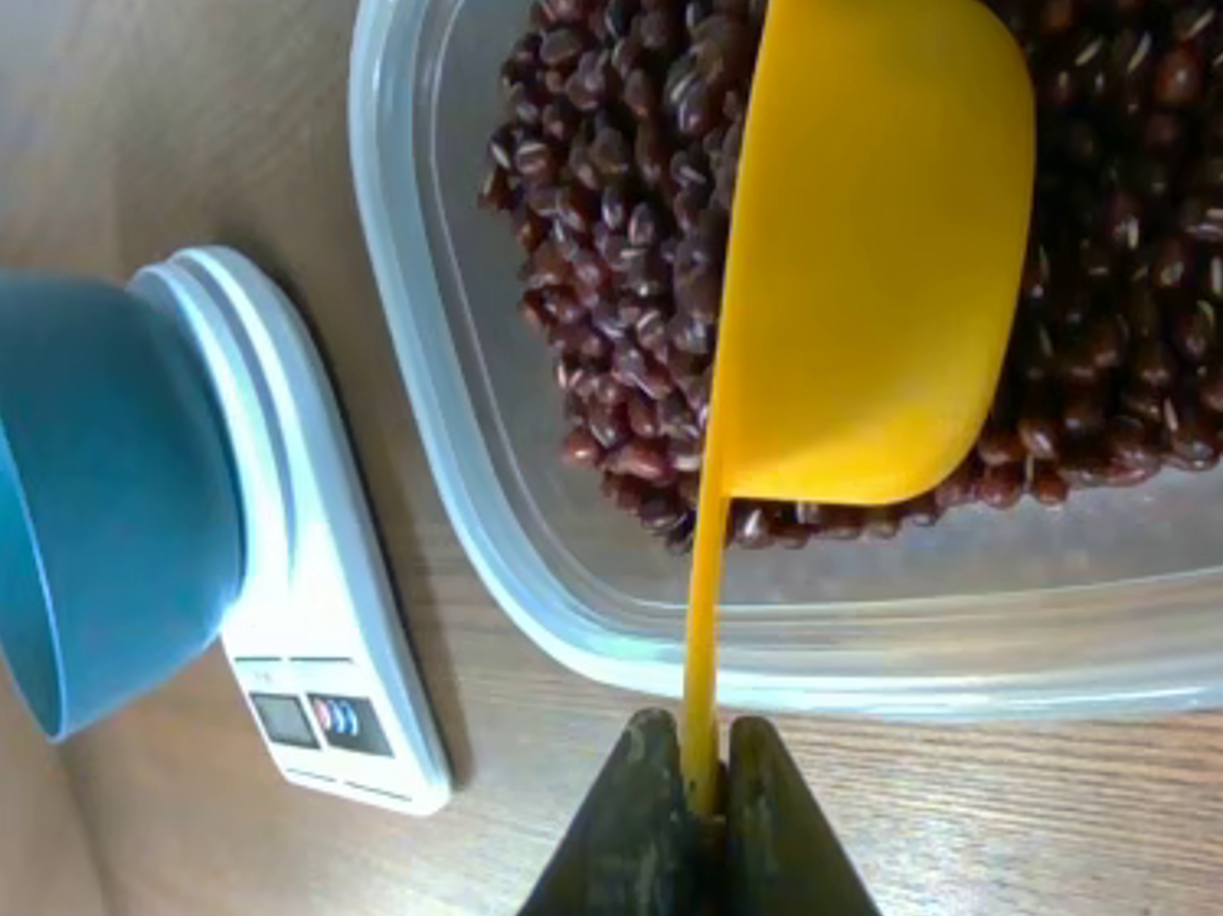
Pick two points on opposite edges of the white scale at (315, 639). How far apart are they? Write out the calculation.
Real span ≈ 21.5 cm
Edges: (195, 250), (363, 801)
Apparent span = √((363 − 195)² + (801 − 250)²) = 576 px
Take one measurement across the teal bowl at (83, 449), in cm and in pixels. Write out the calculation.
Real span ≈ 14.1 cm
Edges: (31, 272), (149, 685)
Apparent span = √((149 − 31)² + (685 − 272)²) = 430 px
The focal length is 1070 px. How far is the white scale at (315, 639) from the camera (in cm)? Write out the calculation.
Depth = focal length × real span / apparent span = 1070 × 21.5 / 576 = 39.9 cm
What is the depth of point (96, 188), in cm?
55.6
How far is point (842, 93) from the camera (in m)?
0.110
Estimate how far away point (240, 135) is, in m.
0.402
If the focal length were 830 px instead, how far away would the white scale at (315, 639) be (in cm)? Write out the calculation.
Depth = focal length × real span / apparent span = 830 × 21.5 / 576 = 31.0 cm
